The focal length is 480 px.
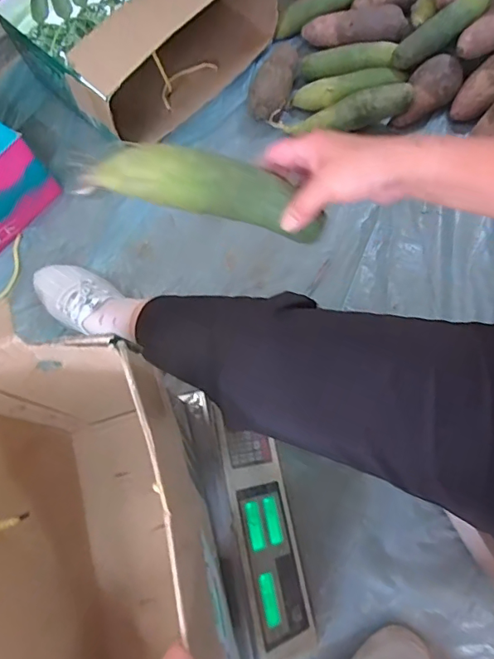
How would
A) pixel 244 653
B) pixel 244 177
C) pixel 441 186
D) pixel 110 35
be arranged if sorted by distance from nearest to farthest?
1. pixel 441 186
2. pixel 244 177
3. pixel 244 653
4. pixel 110 35

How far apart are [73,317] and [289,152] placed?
40.7 centimetres

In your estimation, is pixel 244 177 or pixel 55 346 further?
pixel 244 177

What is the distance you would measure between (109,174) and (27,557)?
0.343 m

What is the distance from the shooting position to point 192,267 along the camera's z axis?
2.641 feet

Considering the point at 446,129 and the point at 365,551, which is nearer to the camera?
the point at 365,551

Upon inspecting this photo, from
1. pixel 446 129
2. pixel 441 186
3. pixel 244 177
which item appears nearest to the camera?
pixel 441 186

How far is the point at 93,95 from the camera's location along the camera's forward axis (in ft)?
2.354

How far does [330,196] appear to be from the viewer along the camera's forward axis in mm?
394

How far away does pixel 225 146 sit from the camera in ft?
2.765

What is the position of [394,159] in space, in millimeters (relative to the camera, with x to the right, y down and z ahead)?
(115, -133, 368)

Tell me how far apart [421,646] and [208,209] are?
1.894 feet

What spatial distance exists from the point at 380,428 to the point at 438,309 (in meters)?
0.428

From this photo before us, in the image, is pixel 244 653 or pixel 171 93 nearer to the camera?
pixel 244 653

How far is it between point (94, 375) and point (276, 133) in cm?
57.2

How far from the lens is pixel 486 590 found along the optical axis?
62.4cm

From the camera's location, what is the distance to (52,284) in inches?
28.95

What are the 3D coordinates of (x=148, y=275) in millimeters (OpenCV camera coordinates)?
(-158, -88, 794)

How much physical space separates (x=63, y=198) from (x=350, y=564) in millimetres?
711

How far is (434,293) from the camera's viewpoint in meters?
0.748

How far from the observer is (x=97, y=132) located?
0.843 meters

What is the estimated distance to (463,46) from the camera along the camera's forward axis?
0.764 m

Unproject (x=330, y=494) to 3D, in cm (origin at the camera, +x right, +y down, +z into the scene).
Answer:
(11.7, 23.0, 67.4)
